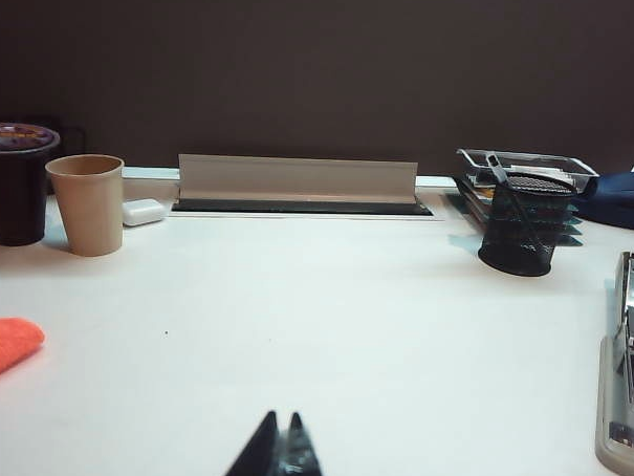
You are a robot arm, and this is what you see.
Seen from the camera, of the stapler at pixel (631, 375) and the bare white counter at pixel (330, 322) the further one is the bare white counter.
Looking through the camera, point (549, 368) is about 38.9 cm away.
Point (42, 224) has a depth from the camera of 54.4 cm.
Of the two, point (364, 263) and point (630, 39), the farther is point (630, 39).
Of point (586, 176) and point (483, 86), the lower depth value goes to point (586, 176).
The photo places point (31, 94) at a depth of 67.7 cm.
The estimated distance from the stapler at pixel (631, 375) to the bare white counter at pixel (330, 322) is 23.6 cm.
